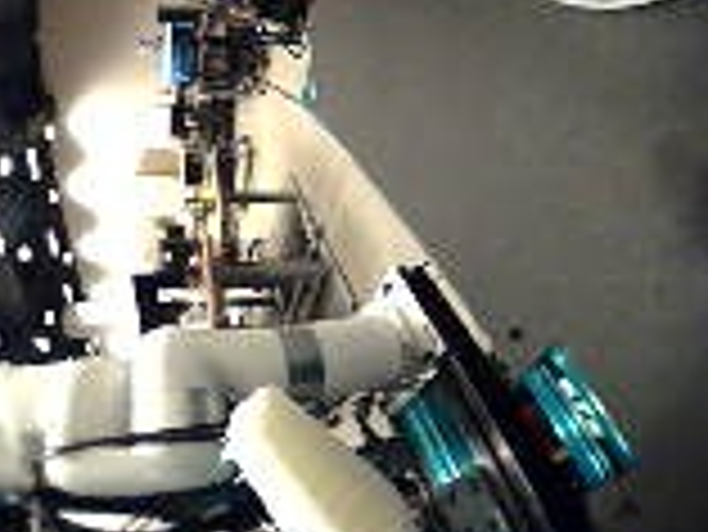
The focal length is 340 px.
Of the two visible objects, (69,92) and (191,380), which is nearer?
(191,380)

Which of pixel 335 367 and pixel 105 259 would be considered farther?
pixel 105 259

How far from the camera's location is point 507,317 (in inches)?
9.45

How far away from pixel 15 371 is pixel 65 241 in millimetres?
6856

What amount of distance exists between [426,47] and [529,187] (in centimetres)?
16.3

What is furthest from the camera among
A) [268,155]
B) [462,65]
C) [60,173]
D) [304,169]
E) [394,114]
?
[60,173]

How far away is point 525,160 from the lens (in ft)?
0.697

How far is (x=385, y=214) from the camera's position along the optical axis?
1.682m

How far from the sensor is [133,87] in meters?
4.022

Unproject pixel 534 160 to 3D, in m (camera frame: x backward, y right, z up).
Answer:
(-0.206, 0.119, 0.062)

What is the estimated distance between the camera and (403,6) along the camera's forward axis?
0.284m

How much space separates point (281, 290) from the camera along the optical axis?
3.160 metres

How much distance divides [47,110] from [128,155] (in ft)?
5.360

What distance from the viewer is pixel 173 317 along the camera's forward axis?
78.55 inches

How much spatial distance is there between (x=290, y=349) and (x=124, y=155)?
19.658ft

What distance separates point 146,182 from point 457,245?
6.192 m

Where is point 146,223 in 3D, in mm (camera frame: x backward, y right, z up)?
(-5477, -3764, 674)

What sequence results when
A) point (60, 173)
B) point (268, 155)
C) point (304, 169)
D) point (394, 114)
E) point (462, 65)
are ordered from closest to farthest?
point (462, 65) < point (394, 114) < point (304, 169) < point (268, 155) < point (60, 173)

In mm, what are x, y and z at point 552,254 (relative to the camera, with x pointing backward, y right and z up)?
(-205, 124, 3)

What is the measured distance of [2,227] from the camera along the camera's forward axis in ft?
10.105

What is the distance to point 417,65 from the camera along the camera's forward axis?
28.6 centimetres

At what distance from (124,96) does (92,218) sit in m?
2.475

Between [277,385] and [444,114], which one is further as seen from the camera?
[277,385]
